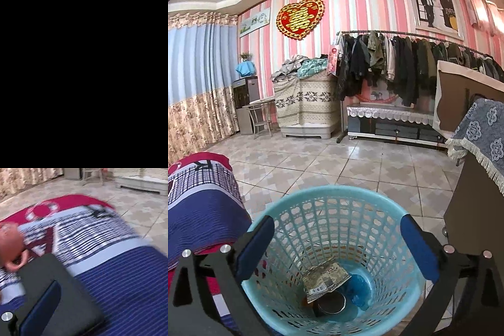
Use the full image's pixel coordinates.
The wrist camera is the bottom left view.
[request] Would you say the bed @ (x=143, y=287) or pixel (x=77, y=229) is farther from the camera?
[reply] Pixel (x=77, y=229), I'd say.
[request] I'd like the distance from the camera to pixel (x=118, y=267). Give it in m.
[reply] Looks like 0.260 meters.
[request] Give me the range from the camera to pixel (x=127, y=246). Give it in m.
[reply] Looks like 0.293 meters.
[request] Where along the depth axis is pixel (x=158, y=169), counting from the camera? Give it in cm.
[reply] The depth is 157.0 centimeters.
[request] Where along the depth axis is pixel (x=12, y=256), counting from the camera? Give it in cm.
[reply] I'd estimate 29.4 centimeters.
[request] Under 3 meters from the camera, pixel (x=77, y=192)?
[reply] Yes.
